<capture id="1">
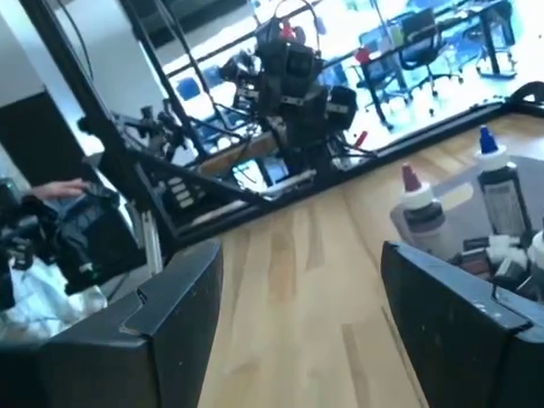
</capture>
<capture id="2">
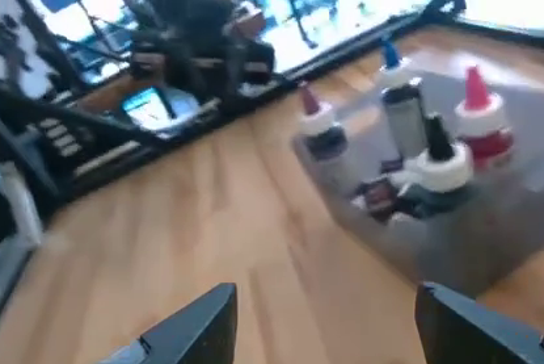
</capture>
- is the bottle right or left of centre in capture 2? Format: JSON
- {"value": "right"}
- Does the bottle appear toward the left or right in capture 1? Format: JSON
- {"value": "right"}
